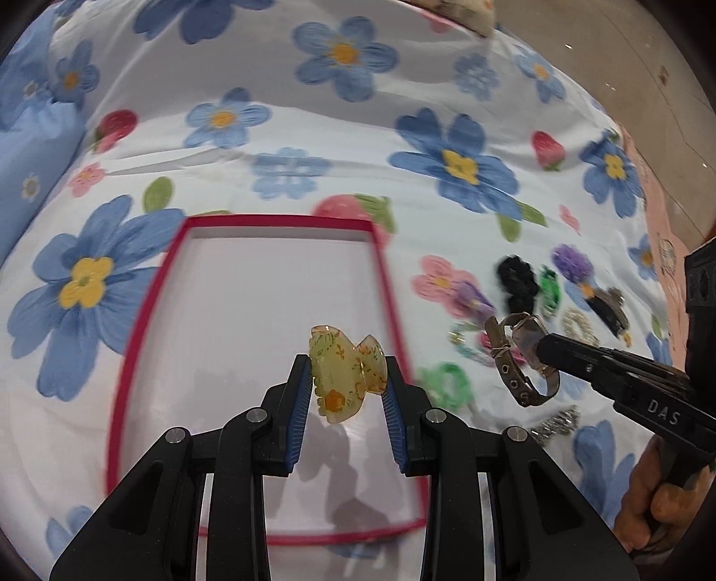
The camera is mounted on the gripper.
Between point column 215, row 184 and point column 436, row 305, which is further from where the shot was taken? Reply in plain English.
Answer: Point column 215, row 184.
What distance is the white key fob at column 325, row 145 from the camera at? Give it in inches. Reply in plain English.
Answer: I don't see a white key fob.
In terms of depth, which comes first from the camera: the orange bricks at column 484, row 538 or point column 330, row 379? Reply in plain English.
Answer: This photo doesn't show any orange bricks.
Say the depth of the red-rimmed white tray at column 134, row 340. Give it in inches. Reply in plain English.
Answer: Depth: 6.7 in.
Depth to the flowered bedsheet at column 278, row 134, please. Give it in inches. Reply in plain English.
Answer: The depth is 14.6 in.
